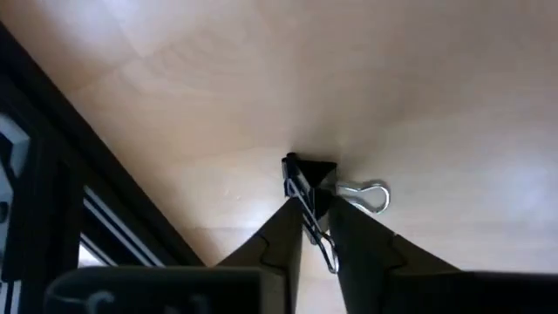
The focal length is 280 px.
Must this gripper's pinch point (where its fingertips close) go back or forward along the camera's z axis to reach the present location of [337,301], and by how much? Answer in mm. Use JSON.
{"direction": "forward", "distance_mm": 61}

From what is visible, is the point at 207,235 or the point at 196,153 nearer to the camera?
the point at 196,153

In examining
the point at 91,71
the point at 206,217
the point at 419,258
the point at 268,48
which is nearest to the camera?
the point at 419,258

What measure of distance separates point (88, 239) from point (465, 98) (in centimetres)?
18.6

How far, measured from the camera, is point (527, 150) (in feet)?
0.266

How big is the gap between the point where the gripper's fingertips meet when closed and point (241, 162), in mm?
34

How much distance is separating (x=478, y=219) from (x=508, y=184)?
1.8 centimetres

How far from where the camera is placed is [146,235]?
0.157m

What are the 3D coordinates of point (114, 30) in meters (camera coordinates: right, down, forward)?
(-0.059, -0.046, 0.099)

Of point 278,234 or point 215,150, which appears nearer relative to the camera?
point 278,234

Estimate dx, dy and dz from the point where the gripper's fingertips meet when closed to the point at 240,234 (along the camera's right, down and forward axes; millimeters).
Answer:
(-33, 21, 44)

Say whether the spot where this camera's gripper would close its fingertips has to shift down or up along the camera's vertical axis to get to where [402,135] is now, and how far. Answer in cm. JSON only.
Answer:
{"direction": "up", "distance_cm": 2.7}

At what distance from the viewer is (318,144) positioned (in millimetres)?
102

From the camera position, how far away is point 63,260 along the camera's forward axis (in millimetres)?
119

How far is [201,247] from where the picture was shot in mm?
175

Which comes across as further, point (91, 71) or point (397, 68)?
point (91, 71)

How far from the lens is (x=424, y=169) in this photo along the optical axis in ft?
0.312

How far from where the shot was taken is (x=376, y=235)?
72 mm

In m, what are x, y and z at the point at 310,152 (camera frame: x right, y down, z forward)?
(0.011, -0.003, 0.105)

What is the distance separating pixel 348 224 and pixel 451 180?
4.3 centimetres

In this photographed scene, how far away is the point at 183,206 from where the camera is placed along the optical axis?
0.502 feet

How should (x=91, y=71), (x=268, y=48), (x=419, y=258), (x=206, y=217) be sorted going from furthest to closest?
(x=206, y=217), (x=91, y=71), (x=268, y=48), (x=419, y=258)

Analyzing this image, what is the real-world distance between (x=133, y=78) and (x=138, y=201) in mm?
72

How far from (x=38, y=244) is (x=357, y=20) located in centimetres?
14.3

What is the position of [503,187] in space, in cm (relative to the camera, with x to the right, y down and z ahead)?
(7.2, 0.9, 9.0)

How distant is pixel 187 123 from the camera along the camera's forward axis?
0.115 metres

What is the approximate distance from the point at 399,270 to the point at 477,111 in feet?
0.175
